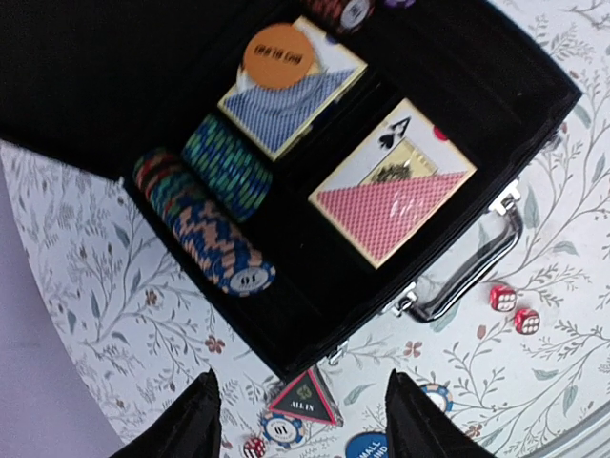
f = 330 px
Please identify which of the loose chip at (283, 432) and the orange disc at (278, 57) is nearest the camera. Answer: Comparing the loose chip at (283, 432) with the orange disc at (278, 57), the nearer to the camera is the orange disc.
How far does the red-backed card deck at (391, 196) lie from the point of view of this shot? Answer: The red-backed card deck at (391, 196) sits 196 mm from the camera.
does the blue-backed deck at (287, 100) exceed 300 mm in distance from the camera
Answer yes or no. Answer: no
